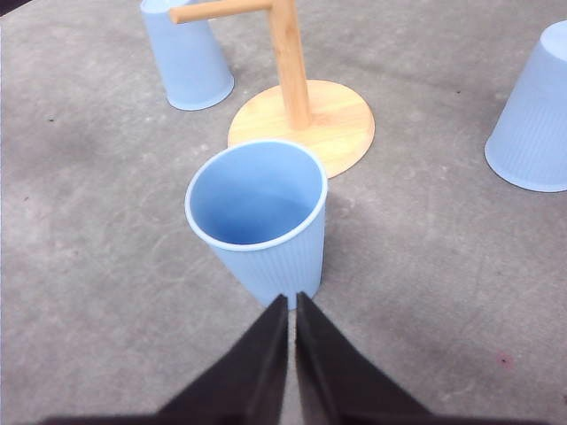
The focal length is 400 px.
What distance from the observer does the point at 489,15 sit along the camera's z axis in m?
0.50

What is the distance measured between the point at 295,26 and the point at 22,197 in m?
0.33

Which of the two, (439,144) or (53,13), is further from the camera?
(53,13)

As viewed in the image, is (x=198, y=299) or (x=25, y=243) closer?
(x=198, y=299)

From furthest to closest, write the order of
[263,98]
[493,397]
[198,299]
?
[263,98], [198,299], [493,397]

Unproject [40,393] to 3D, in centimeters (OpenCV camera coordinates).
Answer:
(-17.8, 12.9, 28.4)

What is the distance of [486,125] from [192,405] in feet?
1.29

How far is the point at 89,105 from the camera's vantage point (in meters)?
0.51

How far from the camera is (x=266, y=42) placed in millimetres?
542

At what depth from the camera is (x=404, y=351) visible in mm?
267

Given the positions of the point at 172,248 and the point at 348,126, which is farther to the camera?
the point at 348,126

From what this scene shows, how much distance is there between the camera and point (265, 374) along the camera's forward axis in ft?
0.26

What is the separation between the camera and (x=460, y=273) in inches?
11.62

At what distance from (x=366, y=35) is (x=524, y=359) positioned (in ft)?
1.36

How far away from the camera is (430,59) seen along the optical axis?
0.46m

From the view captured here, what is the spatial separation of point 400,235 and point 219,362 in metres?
0.26

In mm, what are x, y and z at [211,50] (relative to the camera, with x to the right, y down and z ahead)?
(-88, -176, 440)

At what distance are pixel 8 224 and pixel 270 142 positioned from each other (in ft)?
1.01

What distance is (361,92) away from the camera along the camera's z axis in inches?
17.49

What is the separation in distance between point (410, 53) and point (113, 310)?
0.42 meters

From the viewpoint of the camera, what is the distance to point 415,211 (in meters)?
0.34

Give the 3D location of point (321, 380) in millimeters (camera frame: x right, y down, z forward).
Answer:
(6, 33, 77)

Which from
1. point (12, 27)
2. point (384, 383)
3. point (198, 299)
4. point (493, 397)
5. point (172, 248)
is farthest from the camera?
point (12, 27)
